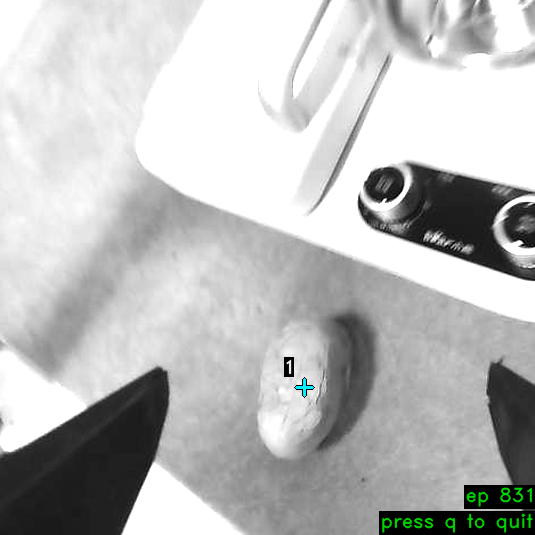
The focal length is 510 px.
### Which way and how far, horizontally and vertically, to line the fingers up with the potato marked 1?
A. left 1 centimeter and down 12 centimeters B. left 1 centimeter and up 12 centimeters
A. left 1 centimeter and down 12 centimeters

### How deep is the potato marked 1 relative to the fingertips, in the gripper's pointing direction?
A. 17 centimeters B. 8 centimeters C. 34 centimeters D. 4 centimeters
A. 17 centimeters

